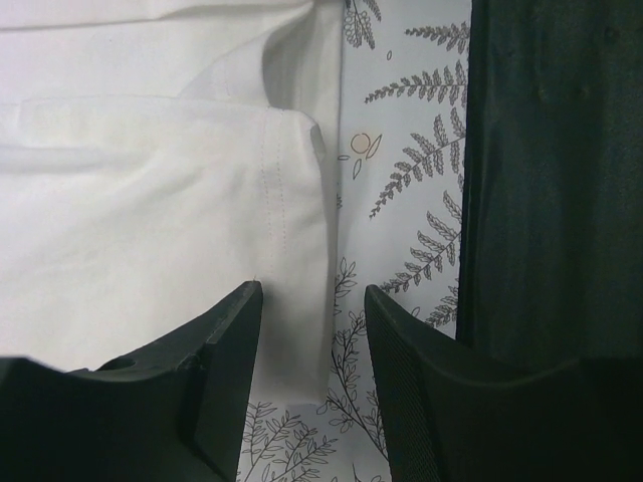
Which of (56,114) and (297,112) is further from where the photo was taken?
(56,114)

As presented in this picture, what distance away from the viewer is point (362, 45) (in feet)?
0.478

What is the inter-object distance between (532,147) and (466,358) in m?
0.100

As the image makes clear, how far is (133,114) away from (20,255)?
7.9cm

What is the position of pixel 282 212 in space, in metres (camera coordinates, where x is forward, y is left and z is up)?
(0.150, 0.012, 0.012)

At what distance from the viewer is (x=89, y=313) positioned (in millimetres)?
167

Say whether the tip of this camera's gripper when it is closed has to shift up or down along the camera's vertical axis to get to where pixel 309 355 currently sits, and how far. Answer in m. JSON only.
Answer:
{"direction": "down", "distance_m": 0.026}

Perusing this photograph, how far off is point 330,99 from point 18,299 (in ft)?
0.518

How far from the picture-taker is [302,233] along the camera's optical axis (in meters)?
0.150

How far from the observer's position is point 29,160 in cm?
16.4

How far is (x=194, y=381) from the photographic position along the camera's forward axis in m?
0.071

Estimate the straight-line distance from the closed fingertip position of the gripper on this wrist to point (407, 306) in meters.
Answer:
0.038

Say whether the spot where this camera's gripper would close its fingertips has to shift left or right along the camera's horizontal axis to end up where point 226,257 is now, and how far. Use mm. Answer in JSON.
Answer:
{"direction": "left", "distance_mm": 34}

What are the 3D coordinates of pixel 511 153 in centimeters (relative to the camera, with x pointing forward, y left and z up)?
(14.3, -7.3, 3.4)

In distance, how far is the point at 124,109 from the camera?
15.7 cm

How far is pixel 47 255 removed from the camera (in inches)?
6.57

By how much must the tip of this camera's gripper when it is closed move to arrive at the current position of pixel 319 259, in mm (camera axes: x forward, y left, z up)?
(1, -4, 12)

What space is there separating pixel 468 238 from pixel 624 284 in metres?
0.059

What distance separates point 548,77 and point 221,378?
0.483 feet

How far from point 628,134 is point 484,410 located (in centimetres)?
14.2

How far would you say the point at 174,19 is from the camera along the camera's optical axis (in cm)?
15.2

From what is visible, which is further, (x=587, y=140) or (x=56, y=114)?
(x=56, y=114)

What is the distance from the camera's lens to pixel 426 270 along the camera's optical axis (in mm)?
150

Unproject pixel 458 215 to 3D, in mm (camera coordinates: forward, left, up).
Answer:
(147, -54, 11)
